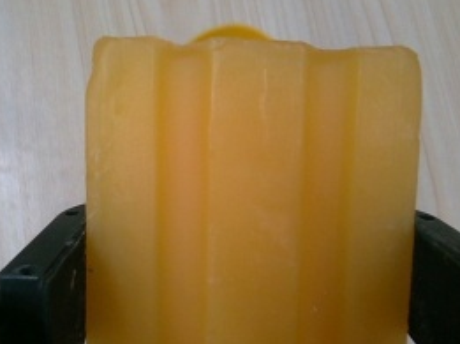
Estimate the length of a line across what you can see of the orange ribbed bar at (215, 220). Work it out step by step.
Physical size ≈ 6.5 cm
Opposite edges: (87, 220), (413, 220)
Size in pixels = 413 - 87 = 326 px
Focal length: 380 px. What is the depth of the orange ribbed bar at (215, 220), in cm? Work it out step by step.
Distance from the camera = focal length × physical size / size in pixels = 380 × 6.5 / 326 = 7.6 cm
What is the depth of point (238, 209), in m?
0.073
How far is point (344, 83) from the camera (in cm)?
7.4
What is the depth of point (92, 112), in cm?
7.5
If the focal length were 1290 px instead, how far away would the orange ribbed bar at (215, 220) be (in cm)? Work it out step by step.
Distance from the camera = focal length × physical size / size in pixels = 1290 × 6.5 / 326 = 25.7 cm
